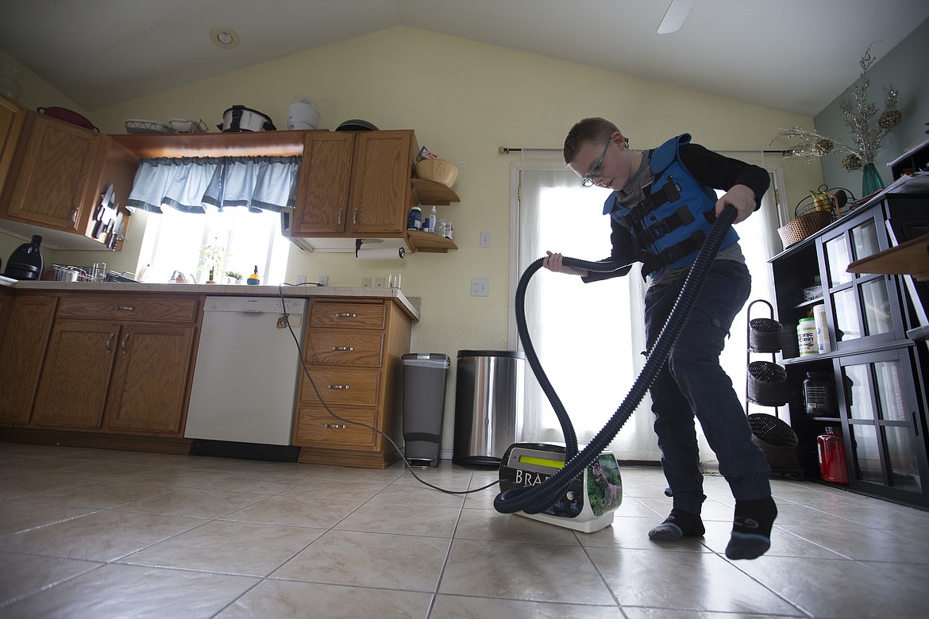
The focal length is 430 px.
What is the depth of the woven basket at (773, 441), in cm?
231.2
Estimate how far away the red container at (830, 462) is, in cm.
211.3
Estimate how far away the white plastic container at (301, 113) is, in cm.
296.9
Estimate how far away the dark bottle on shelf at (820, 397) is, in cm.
226.4
